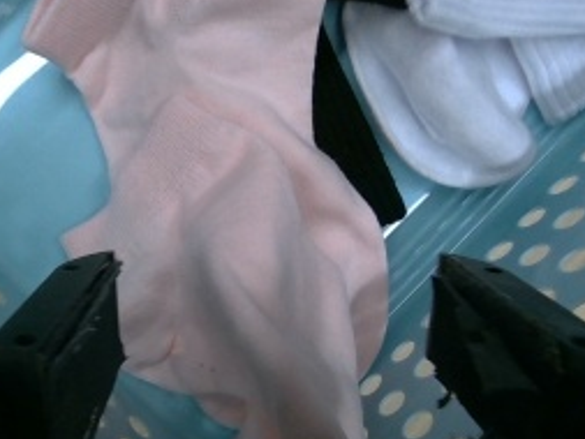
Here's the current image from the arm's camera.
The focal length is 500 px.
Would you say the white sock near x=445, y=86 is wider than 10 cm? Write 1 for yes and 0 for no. 0
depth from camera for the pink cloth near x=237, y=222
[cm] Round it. Roughly 14 cm.
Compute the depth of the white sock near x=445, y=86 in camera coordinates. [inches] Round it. It's about 6 in away.
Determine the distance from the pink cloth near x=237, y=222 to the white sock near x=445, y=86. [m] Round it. roughly 0.08 m
